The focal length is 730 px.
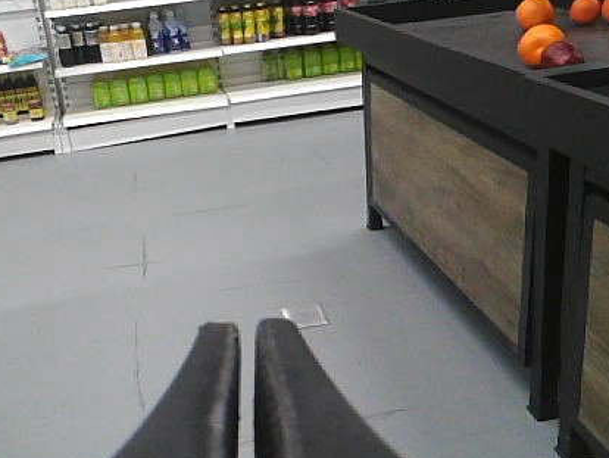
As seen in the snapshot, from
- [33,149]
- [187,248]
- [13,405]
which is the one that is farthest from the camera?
[33,149]

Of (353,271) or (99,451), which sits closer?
(99,451)

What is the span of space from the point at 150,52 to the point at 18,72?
747 mm

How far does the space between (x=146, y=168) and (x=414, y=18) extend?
1608 millimetres

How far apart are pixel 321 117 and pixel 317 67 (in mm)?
371

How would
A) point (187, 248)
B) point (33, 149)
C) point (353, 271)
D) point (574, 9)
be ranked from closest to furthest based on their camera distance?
point (574, 9) < point (353, 271) < point (187, 248) < point (33, 149)

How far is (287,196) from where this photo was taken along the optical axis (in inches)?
116.50

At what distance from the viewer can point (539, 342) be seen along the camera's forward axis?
1519mm

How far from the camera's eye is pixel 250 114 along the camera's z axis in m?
3.994

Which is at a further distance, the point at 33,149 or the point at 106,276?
the point at 33,149

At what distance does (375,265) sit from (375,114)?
476 mm

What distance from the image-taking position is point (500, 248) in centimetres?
162.4

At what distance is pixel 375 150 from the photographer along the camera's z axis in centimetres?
238.1

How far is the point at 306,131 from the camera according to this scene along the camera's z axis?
12.505 feet

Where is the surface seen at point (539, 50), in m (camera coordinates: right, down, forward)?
(0.478, -0.366, 1.535)

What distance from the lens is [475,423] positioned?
1.601 meters

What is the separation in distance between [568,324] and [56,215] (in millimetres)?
2188

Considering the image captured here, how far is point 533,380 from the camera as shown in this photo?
158.1 cm

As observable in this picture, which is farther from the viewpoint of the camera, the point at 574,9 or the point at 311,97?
the point at 311,97

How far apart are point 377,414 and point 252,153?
2.061m

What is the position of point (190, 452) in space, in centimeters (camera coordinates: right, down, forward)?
(-1.2, 2.4, 7.9)

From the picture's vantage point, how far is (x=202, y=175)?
10.761 ft

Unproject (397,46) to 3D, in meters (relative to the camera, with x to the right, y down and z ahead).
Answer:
(0.230, -0.453, 1.819)
